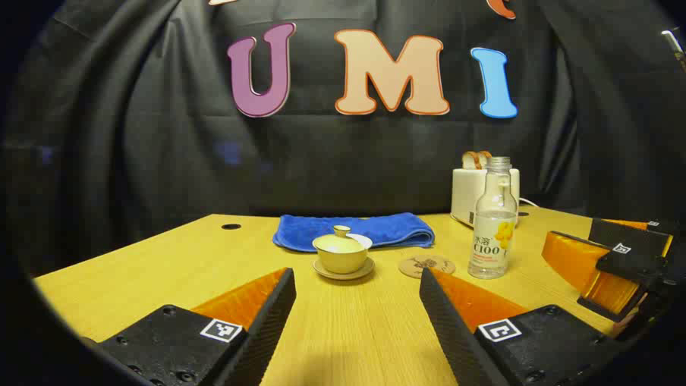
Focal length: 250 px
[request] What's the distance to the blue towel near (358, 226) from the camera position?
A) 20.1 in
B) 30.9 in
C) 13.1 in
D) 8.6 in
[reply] A)
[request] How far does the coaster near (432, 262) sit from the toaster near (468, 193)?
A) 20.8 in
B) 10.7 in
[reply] B)
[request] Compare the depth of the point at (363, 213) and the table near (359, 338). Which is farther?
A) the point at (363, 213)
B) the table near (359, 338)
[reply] A)
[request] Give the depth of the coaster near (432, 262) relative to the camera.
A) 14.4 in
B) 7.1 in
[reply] A)
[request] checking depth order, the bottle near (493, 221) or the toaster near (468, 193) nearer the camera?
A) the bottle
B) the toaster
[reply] A)
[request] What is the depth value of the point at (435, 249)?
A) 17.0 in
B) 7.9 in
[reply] A)
